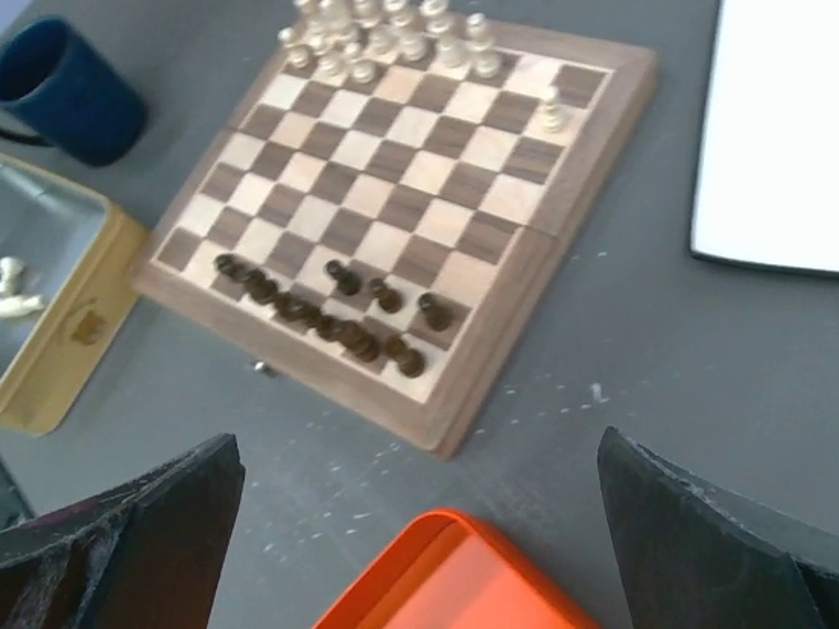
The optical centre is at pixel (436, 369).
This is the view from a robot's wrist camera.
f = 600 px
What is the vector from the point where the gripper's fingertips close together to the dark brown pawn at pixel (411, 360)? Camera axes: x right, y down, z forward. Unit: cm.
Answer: (-1.0, -2.5, 18.7)
